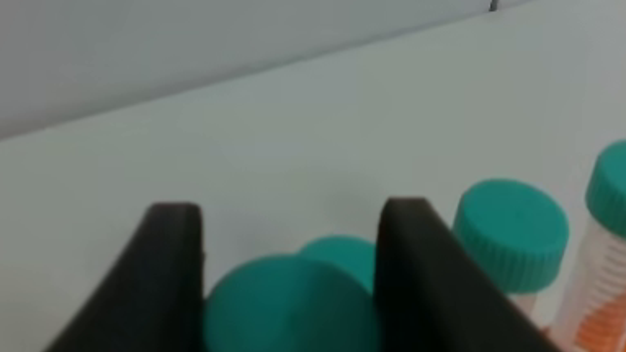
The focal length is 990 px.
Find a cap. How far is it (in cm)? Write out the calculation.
Pixel: (290, 323)
Edges: (205, 336), (378, 336)
Span in the image = 378 - 205 = 173 px
Physical span ≈ 1.9 cm
Distance from the camera = focal length * physical span / span in the image = 990 * 1.9 / 173 = 10.9 cm
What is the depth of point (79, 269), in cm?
31.7
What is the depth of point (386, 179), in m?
0.365
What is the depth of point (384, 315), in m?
0.111
